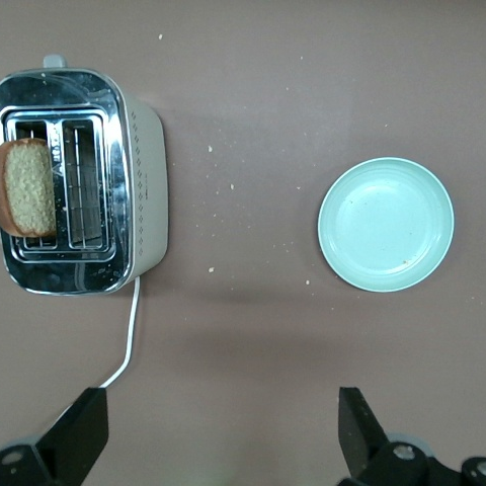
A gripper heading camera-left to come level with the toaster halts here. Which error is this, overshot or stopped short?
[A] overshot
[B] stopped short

B

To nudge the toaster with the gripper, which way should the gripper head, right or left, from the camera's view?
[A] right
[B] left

B

